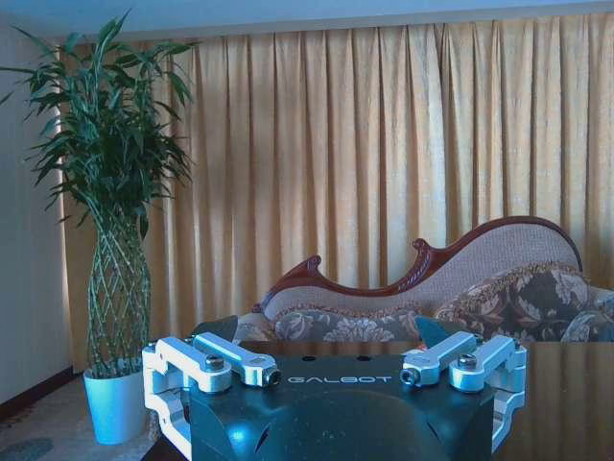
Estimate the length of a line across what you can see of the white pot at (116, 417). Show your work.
Physical size ≈ 32.9 cm
Edge pixels: (113, 378), (118, 442)
Size in pixels = √((118 − 113)² + (442 − 378)²) = 64 px
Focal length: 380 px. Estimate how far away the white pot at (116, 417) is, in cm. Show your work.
Depth = focal length × physical size / size in pixels = 380 × 32.9 / 64 = 195.3 cm
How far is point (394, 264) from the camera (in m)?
2.51
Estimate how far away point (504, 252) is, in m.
1.88
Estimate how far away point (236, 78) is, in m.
2.56
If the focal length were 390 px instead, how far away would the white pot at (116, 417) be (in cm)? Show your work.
Depth = focal length × physical size / size in pixels = 390 × 32.9 / 64 = 200.5 cm
